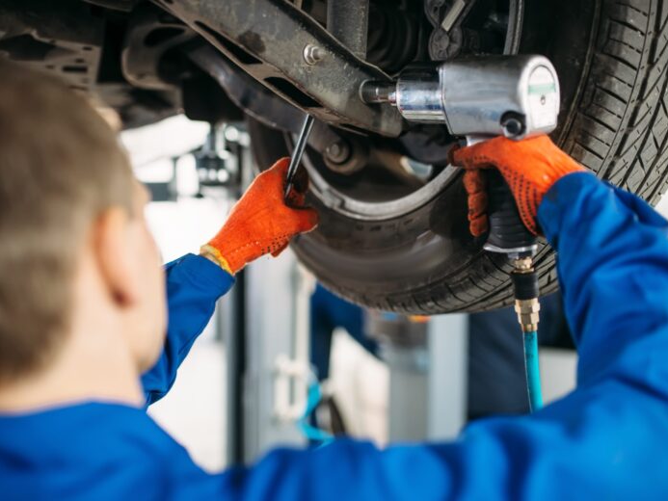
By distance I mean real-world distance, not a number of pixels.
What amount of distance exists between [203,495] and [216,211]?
390cm

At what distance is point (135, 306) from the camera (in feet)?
2.02

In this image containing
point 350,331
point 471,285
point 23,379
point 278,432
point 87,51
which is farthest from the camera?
point 350,331

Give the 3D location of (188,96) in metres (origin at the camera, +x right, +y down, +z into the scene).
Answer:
(-0.25, -0.27, 1.46)

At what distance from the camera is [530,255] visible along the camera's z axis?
88 cm

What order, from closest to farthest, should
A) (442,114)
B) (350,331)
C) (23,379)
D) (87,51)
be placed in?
(23,379)
(442,114)
(87,51)
(350,331)

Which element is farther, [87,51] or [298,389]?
[298,389]

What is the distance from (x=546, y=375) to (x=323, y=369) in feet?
2.97

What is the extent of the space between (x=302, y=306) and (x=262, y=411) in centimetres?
36

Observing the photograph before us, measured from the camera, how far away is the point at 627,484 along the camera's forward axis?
0.61 m

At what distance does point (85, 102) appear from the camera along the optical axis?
0.64 meters

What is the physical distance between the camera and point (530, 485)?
0.58 metres

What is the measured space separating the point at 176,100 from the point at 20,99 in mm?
1073

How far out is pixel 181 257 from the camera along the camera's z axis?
1017 millimetres

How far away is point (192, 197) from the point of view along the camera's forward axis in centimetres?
235

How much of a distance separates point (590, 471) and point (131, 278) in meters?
0.35

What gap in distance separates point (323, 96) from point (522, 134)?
22 cm

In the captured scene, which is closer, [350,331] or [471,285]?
[471,285]

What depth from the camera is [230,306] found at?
273cm

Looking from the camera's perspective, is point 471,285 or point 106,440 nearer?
point 106,440

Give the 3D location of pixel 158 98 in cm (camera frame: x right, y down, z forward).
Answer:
(-34, -30, 165)

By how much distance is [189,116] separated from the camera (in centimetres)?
147

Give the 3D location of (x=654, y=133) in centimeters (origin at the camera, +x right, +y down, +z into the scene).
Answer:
(36, -13, 94)
